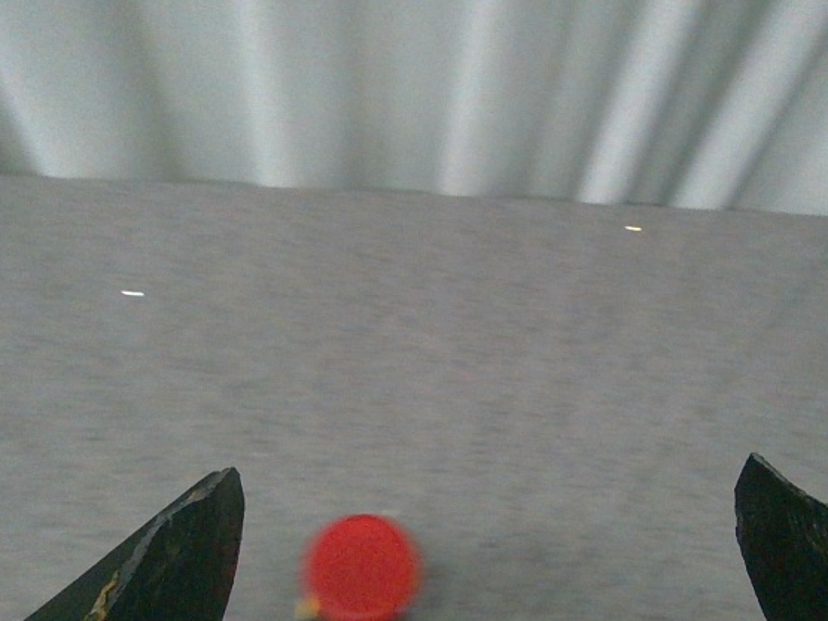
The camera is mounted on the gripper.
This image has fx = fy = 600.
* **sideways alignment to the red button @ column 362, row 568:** Left 2.9 cm
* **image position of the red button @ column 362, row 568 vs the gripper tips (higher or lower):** Lower
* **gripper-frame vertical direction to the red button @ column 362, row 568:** Down
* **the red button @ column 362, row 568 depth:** 19.4 cm
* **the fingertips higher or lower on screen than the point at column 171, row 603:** Higher
